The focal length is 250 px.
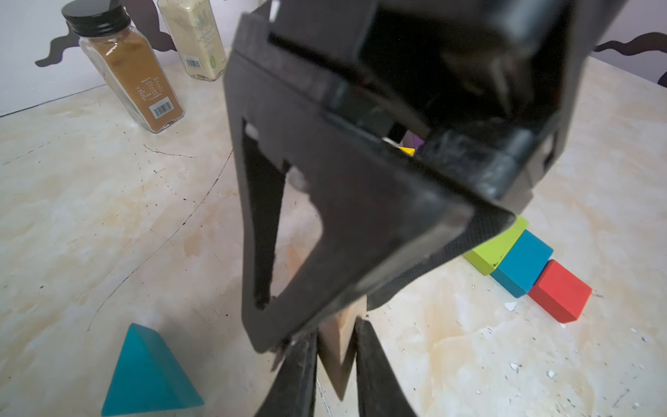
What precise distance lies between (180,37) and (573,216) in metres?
0.46

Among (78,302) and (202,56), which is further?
(202,56)

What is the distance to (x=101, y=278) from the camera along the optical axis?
18.4cm

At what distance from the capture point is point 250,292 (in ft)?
0.27

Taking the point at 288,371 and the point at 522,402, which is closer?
the point at 288,371

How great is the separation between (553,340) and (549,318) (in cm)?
1.4

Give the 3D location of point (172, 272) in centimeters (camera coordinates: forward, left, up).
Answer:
(19.1, 12.5, -4.6)

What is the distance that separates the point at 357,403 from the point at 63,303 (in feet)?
0.70

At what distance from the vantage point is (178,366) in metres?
0.16

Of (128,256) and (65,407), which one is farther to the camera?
(128,256)

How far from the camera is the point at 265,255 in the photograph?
0.08 meters

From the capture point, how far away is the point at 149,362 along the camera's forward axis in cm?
13.6

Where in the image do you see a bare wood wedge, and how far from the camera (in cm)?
(339,352), 8.6 cm

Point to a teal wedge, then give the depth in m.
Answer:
(149,370), 0.135 m

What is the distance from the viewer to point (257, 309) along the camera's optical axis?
0.270 feet

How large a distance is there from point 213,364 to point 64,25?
0.41 m

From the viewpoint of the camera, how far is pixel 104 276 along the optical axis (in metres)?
0.18

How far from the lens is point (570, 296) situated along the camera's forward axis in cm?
18.3

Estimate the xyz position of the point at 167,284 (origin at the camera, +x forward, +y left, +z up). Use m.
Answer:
(0.185, 0.125, -0.053)
